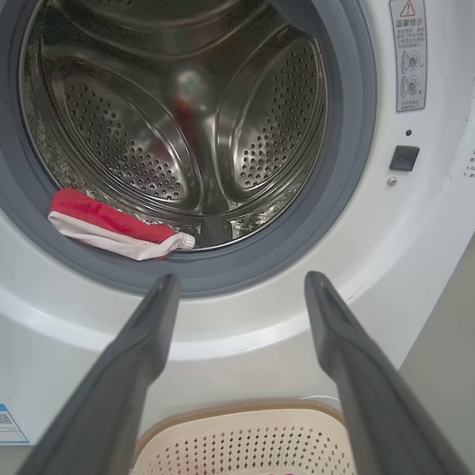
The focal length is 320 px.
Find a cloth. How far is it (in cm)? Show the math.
Location: (86, 220)
Edge pixels: (51, 205), (171, 252)
Apparent span = √((171 − 51)² + (252 − 205)²) = 129 px
Physical span ≈ 13.3 cm
Distance = focal length × physical span ÷ apparent span = 320 × 13.3 ÷ 129 = 33.0 cm
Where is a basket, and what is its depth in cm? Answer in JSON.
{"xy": [280, 437], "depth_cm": 44.4}
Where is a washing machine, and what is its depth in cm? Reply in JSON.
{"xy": [356, 130], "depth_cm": 27.4}
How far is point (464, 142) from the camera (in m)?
0.272
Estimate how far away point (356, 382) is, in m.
0.067
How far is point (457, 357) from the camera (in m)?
0.686
